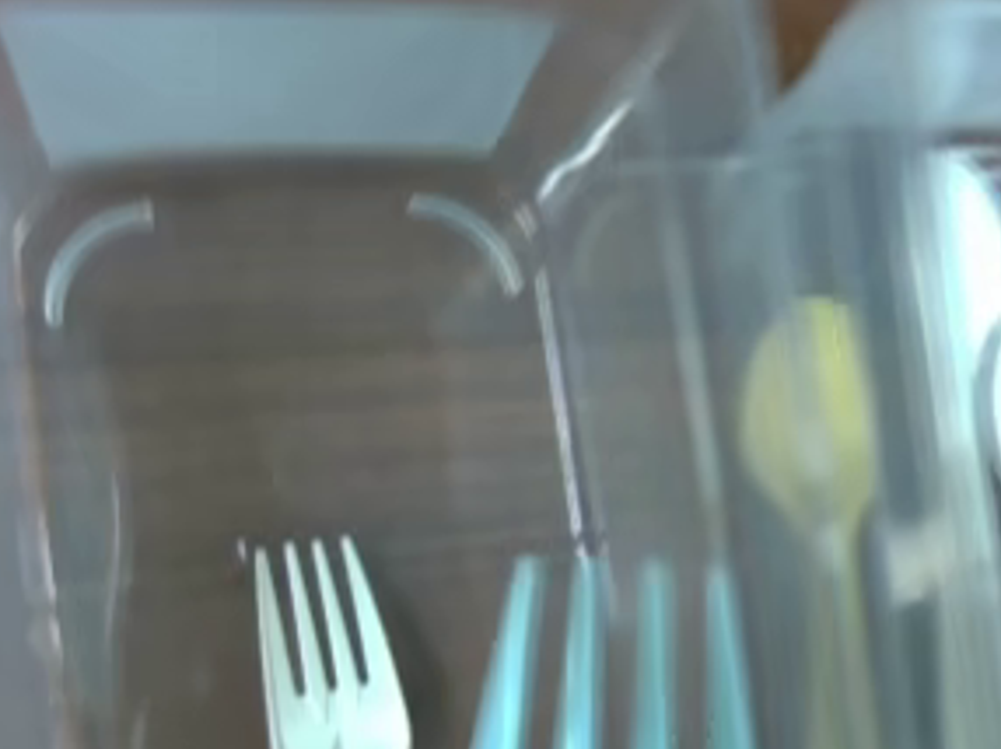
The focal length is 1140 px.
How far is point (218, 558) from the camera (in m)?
0.238
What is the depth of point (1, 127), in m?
0.210
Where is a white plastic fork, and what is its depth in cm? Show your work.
Position in the image: (341, 736)
Edges: (275, 746), (407, 729)
Size in pixels = √((407 − 275)² + (746 − 729)²) = 133 px
Actual size ≈ 2.8 cm
Distance from the camera = focal length × actual size / size in pixels = 1140 × 2.8 / 133 = 24.0 cm
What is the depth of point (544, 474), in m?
0.261
